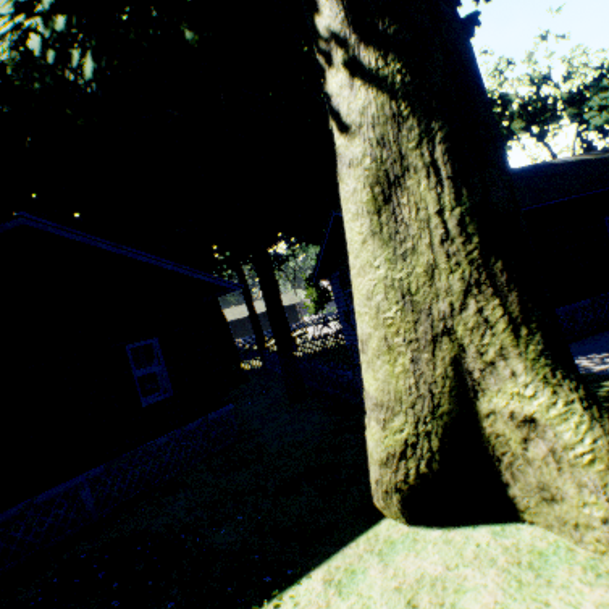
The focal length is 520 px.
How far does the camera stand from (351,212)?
297 inches

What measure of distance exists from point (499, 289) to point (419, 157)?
6.71 ft

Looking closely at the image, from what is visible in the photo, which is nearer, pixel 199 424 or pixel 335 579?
pixel 335 579

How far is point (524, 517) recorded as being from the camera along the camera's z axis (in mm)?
6152

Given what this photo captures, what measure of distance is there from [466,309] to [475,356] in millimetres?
598

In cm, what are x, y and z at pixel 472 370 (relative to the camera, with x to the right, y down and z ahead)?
(213, 83, 635)

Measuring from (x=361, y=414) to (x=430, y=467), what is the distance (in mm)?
7771

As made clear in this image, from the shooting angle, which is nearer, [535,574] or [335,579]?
[535,574]

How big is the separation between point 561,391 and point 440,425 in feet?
5.26

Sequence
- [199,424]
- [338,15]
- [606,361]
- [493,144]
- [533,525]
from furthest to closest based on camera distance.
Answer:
[199,424], [606,361], [338,15], [493,144], [533,525]

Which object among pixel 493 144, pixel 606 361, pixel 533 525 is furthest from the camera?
pixel 606 361

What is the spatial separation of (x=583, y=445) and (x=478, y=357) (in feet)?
4.95

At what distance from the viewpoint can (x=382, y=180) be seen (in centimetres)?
710

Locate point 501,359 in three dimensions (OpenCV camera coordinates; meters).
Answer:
(2.38, 0.66, 6.04)

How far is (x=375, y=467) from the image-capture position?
293 inches

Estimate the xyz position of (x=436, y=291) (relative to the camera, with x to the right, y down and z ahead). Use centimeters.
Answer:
(175, -17, 664)

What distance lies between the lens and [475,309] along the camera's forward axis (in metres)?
6.30

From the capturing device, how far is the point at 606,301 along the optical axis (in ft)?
55.5

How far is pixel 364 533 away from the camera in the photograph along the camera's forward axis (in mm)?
7175

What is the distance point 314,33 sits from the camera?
800 centimetres

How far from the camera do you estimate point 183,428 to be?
45.7 ft

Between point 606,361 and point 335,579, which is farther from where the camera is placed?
point 606,361

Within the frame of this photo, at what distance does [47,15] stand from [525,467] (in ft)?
48.8
